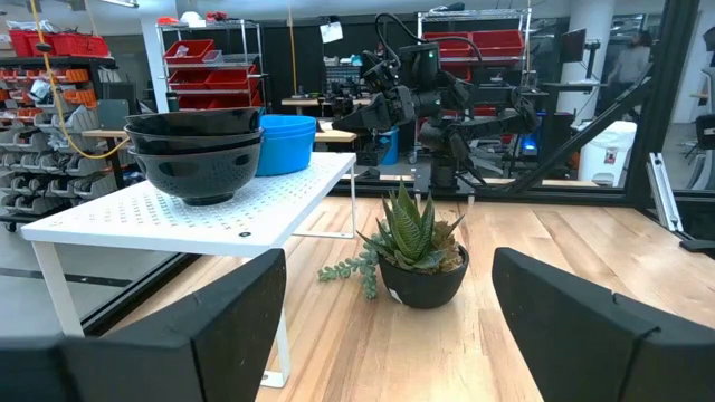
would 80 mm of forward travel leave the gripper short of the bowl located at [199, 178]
yes
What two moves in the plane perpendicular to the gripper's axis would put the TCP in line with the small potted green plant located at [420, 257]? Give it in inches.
Shift 2.0 in right and 4.9 in down.
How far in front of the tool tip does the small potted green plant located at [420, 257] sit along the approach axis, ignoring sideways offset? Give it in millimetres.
240 mm along the approach axis.
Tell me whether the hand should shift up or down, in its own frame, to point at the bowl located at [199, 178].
Move the gripper down.
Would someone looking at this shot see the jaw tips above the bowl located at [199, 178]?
No.
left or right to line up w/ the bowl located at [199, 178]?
Confirmed: left.
